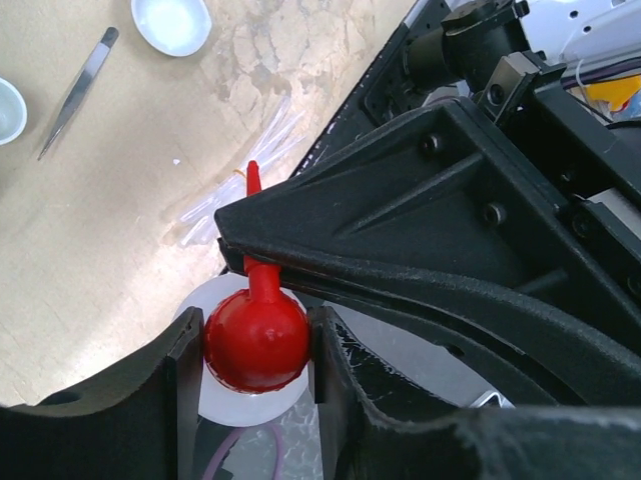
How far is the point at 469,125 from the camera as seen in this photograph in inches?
5.03

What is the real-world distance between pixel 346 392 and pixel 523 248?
7.1 cm

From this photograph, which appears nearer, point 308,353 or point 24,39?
point 308,353

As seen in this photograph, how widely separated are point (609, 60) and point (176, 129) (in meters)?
0.663

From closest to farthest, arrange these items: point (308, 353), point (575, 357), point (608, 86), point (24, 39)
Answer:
point (575, 357)
point (308, 353)
point (24, 39)
point (608, 86)

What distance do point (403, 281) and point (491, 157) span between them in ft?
0.138

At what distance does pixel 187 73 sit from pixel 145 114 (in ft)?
0.180

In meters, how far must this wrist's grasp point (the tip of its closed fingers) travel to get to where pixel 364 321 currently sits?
0.367

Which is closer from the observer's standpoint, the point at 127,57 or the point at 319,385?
the point at 319,385

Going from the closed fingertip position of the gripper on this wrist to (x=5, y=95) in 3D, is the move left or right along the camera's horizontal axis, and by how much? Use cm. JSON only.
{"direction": "left", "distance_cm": 18.9}

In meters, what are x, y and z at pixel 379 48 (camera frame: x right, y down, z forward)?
(0.067, -0.224, 0.509)

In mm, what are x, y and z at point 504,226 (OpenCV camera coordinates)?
(51, -4, 125)

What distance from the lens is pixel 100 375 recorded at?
3.29 inches

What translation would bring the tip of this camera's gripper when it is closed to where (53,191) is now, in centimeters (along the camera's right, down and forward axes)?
(-18.6, -6.4, 16.8)

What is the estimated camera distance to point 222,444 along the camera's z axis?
405mm

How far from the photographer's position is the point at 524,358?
123 mm

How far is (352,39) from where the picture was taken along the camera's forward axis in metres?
0.484

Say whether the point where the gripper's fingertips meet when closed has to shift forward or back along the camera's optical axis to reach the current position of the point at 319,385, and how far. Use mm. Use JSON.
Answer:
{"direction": "back", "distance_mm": 21}

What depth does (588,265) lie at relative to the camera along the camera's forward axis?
4.24 inches

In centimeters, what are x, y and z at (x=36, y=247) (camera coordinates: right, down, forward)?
(-21.6, 0.6, 31.0)

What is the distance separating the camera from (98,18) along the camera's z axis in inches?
12.89

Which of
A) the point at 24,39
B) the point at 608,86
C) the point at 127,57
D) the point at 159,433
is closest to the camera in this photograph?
the point at 159,433

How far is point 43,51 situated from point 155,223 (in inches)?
6.06

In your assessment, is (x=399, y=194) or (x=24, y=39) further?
(x=24, y=39)

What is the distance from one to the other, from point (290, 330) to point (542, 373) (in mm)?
70

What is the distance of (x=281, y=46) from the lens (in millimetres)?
431

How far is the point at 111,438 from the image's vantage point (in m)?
0.058
